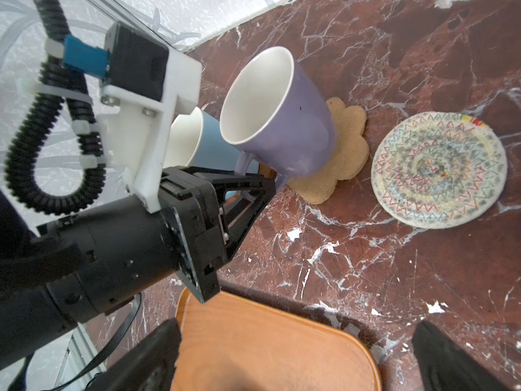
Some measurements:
1. Tell me the sideways offset of the lavender cup relative to the end effector.
Left by 0.4 in
2. State whether the brown wooden coaster at [314, 186] appears left or right of the gripper.
[A] left
[B] right
[B]
3. Quick one: depth of the lavender cup?
[A] 3.7 in
[B] 7.2 in
[B]
